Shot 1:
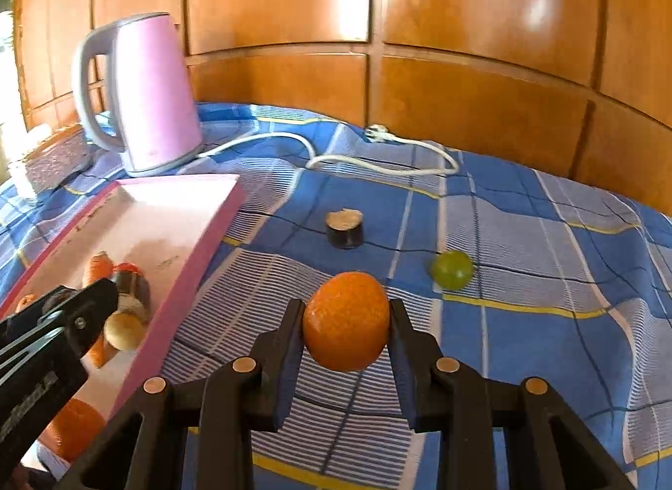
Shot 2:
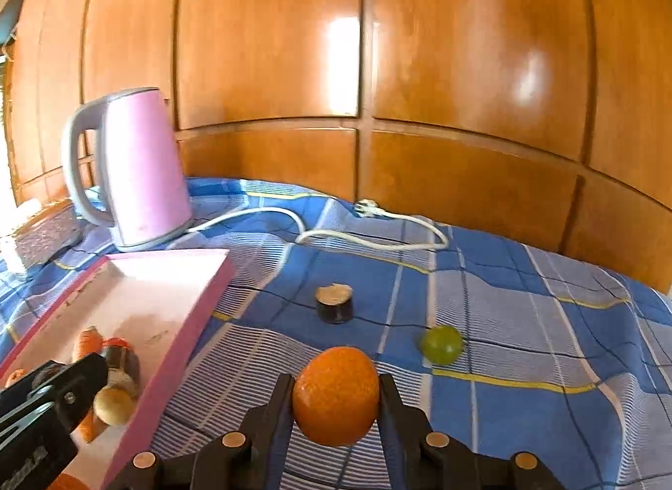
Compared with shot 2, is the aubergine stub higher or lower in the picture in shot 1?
higher
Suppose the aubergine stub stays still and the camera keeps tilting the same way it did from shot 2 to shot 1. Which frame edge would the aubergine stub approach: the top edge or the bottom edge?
the top edge
